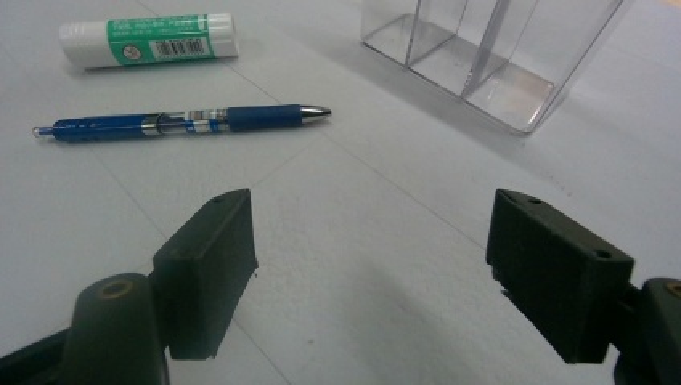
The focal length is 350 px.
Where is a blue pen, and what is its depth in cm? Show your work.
Location: (182, 122)
Opposite edges: (34, 132), (329, 113)
Span in pixels = √((329 - 34)² + (132 - 113)²) = 296 px
Physical span ≈ 15.6 cm
Depth = focal length · physical span / span in pixels = 350 · 15.6 / 296 = 18.4 cm
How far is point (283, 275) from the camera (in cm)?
14.7
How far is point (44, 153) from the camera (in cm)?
18.2
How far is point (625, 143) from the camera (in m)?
0.199
